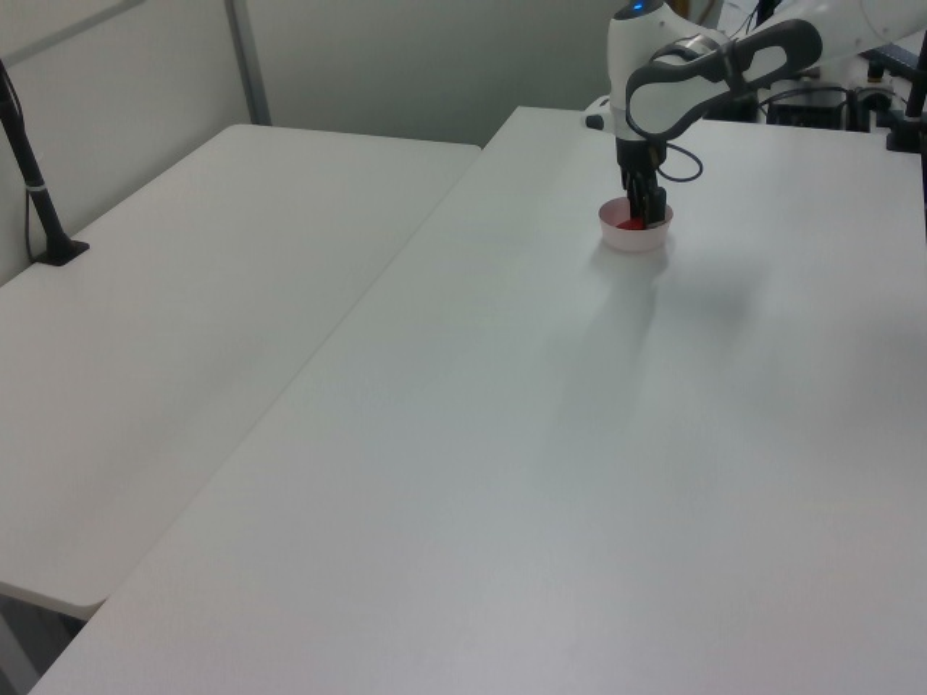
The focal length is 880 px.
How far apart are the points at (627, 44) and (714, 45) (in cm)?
11.3
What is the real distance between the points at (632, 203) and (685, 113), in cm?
32.5
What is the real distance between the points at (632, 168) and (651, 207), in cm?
6.5
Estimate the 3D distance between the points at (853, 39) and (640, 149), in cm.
35.6
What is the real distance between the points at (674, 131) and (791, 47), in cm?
17.9
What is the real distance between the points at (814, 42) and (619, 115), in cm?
32.5
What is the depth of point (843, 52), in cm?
100.4
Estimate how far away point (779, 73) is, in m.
1.024
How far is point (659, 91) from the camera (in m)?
1.105
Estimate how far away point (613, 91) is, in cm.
126.0
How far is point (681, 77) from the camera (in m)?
1.086
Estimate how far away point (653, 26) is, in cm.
117.0
